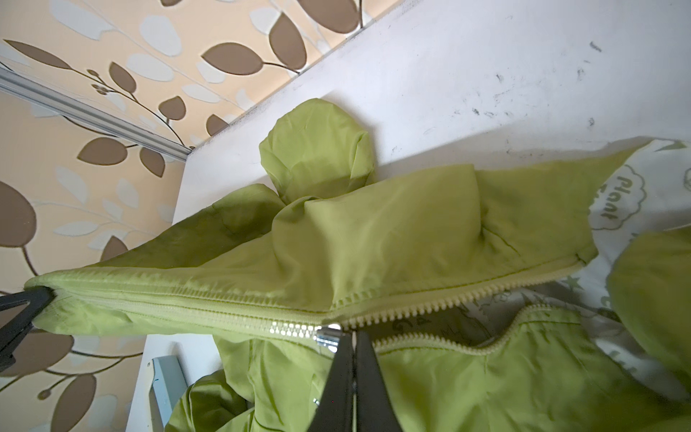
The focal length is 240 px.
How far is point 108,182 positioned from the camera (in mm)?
641

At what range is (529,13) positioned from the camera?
248mm

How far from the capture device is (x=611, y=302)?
5.46 inches

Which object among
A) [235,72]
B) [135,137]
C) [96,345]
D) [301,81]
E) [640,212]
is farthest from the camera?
[135,137]

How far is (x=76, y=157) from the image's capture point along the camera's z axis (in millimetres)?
599

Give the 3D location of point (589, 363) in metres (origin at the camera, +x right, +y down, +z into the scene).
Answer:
(0.141, 0.086, 0.145)

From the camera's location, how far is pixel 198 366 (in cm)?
43.5

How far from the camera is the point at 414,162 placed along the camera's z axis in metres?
0.283

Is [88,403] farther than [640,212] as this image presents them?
Yes

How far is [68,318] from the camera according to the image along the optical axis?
26.3 cm

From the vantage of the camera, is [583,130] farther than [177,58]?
No

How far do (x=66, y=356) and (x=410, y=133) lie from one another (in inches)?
33.07

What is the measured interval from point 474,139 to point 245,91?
0.529 meters

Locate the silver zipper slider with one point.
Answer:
(328, 333)

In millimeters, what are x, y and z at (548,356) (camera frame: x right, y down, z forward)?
(123, 87, 153)

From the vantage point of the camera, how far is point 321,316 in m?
0.113

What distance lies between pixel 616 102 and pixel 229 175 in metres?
0.610

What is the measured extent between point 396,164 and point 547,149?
0.475 feet
